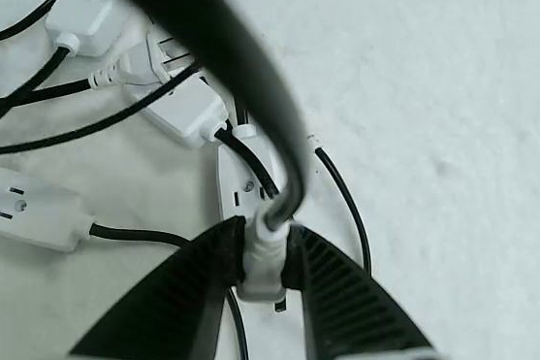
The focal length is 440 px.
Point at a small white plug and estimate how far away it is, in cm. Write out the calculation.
Position in the image: (264, 255)
Opposite edges: (244, 250), (285, 253)
Size in the image = sqrt((285 - 244)^2 + (253 - 250)^2) = 41 px
Real size: about 1.2 cm
Distance from the camera = focal length * real size / size in the image = 440 * 1.2 / 41 = 12.9 cm
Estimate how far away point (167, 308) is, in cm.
9.6
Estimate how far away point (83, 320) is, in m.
0.204
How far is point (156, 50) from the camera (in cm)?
22.3
